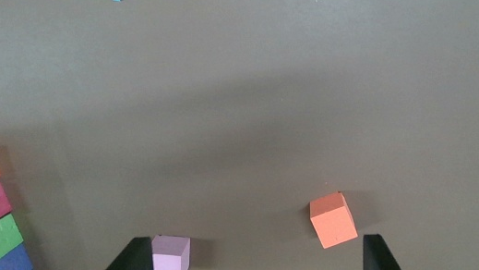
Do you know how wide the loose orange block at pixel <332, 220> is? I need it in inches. Around 2.5 inches
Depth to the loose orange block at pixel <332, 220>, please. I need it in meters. Around 0.576 meters
